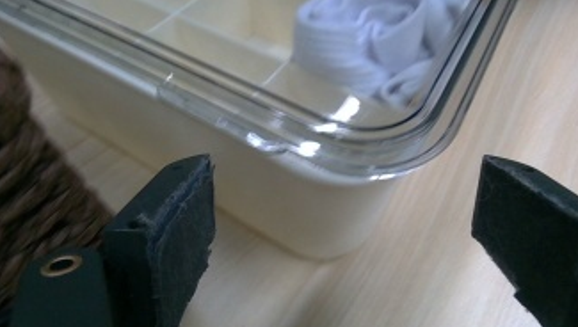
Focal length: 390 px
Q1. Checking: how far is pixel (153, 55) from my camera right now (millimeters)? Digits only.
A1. 126

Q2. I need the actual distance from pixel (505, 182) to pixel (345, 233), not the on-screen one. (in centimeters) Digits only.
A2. 8.2

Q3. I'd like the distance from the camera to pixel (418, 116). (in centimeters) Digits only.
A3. 11.3

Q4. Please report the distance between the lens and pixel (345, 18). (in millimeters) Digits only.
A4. 152

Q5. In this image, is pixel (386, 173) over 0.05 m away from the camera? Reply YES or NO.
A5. YES

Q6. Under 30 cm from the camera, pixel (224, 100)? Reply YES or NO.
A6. YES

